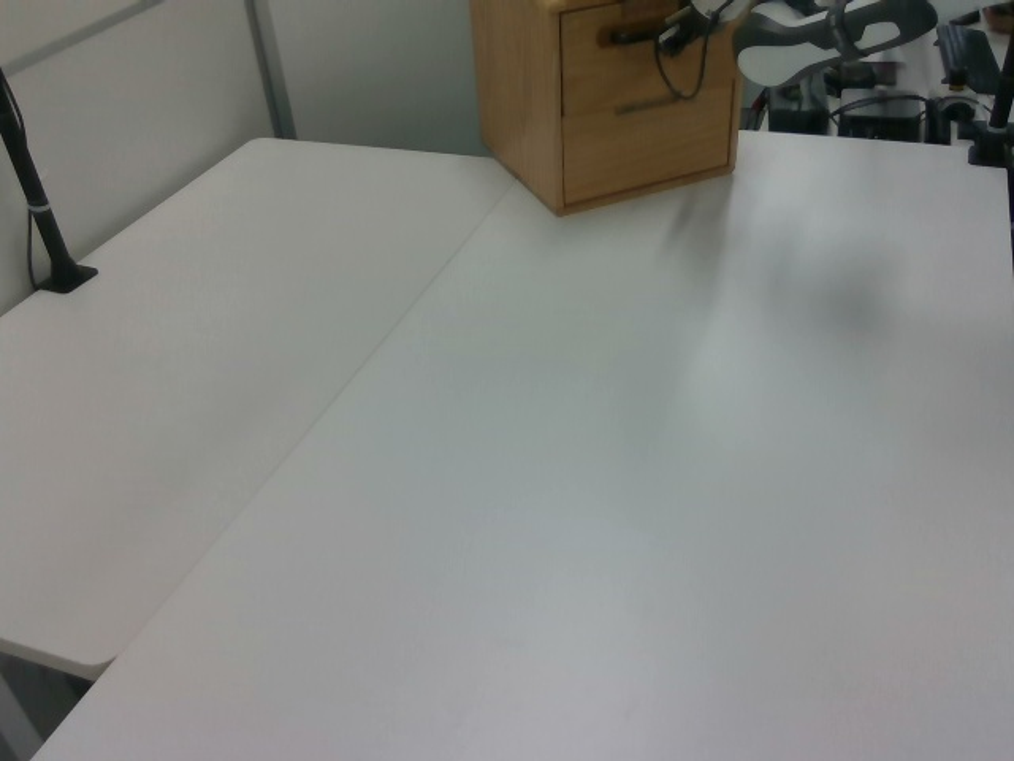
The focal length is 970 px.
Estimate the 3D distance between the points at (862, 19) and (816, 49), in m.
0.069
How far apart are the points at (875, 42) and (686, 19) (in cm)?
32.5
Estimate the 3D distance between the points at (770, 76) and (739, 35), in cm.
6.4
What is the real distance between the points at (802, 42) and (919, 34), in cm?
12.9
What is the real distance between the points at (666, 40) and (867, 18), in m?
0.372
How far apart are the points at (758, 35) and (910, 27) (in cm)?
18.0
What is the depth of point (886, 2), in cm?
103.5
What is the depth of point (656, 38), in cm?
137.7
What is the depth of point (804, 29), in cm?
111.6
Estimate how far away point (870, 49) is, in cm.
109.1
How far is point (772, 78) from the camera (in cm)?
118.4
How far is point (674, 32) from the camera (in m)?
1.367
